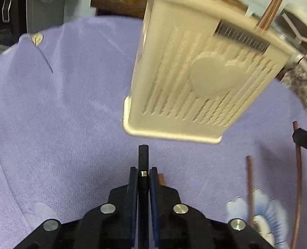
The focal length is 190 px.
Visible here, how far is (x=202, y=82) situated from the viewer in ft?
0.523

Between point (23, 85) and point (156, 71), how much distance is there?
0.193 meters

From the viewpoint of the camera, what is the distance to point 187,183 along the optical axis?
19.3cm

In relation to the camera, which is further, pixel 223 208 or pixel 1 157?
pixel 223 208

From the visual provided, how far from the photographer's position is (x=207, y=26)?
0.379ft

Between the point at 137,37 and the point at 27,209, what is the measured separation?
0.362 meters

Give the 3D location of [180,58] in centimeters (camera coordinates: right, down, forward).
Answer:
(2.2, -5.2, 13.8)

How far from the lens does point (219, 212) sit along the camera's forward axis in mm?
178

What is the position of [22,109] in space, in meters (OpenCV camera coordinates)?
(-0.161, -0.019, 0.188)

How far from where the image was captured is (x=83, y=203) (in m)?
0.149

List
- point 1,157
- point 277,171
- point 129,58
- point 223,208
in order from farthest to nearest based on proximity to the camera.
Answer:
point 129,58 → point 277,171 → point 223,208 → point 1,157

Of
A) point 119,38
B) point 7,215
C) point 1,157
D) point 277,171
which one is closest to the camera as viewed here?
point 7,215

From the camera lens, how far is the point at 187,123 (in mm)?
208

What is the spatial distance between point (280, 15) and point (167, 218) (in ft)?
3.739

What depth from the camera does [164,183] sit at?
0.182 m

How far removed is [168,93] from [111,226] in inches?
5.15

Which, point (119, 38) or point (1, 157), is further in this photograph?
point (119, 38)

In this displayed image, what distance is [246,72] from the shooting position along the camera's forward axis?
150 mm

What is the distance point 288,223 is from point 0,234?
0.338 meters

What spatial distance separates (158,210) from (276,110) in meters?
0.382

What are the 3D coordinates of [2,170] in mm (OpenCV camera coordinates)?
(-151, 47, 138)

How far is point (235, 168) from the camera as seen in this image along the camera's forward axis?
22.3cm

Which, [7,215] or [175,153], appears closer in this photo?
[7,215]
